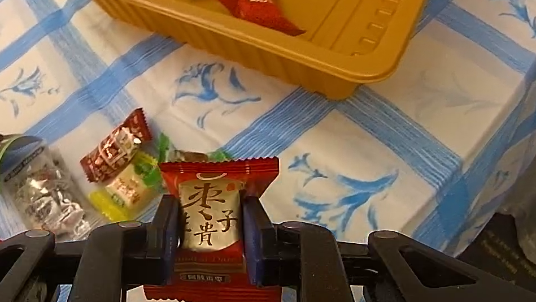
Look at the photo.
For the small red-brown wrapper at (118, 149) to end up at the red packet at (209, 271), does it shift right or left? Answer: right
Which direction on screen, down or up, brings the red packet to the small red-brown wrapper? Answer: up
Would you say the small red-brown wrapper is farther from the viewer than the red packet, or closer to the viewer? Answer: farther
